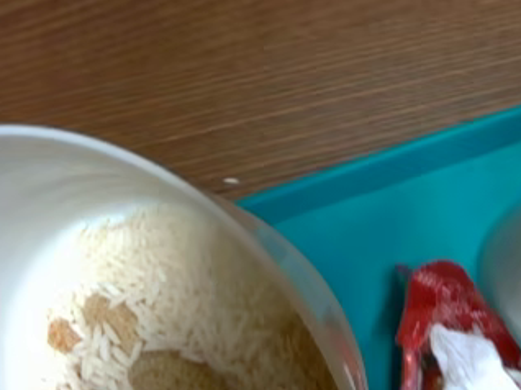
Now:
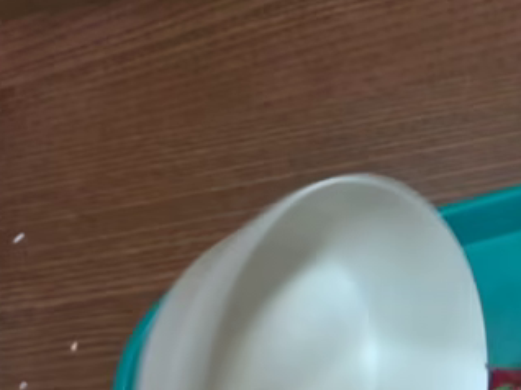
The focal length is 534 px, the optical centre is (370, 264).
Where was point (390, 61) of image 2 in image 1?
[325, 3]
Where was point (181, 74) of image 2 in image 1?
[120, 20]
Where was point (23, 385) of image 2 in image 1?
hidden
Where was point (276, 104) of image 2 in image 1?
[219, 50]
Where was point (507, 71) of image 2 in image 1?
[433, 12]
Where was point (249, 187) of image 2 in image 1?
[203, 135]
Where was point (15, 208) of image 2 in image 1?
out of view
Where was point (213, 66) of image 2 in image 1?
[152, 11]
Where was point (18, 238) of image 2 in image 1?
out of view
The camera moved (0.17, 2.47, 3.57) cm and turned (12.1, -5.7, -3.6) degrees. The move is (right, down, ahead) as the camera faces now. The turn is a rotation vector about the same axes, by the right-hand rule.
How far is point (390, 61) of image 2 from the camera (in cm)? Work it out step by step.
Match in image 1: (325, 3)
Lens distortion: small
Corrected for the turn = (325, 3) rotated by (-12.1, 5.7, 3.6) degrees = (392, 131)
Parallax in y = 131 - 61 = 70 px
Pixels from centre = 131 - 264 = -133 px
Depth = (focal length * move down - pixels from centre * move ahead) / parallax = (534 * 2.47 - (-133) * 3.57) / 70 = (1318.98 - (-474.81)) / 70 = 1793.79 / 70 = 25.6 cm
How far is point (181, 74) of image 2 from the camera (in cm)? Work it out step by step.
Match in image 1: (120, 20)
Lens distortion: small
Corrected for the turn = (120, 20) rotated by (-12.1, 5.7, 3.6) degrees = (207, 141)
Parallax in y = 141 - 74 = 67 px
Pixels from centre = 141 - 264 = -123 px
Depth = (focal length * move down - pixels from centre * move ahead) / parallax = (534 * 2.47 - (-123) * 3.57) / 67 = (1318.98 - (-439.11)) / 67 = 1758.09 / 67 = 26.2 cm
